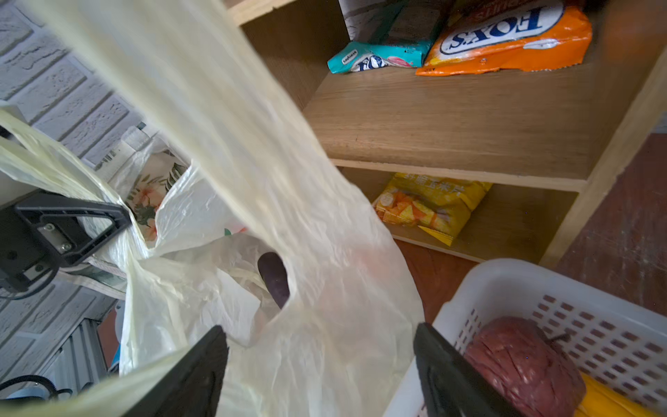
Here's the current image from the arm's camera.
From the wrist camera, does the white perforated basket at <540, 300> show up left or right of the gripper? Reply in plain English. Right, I think.
From the fingertips, how far forward (along the gripper axis) is the white perforated basket at <540, 300>? Reply in plain English. Roughly 7.5 cm ahead of the tips.
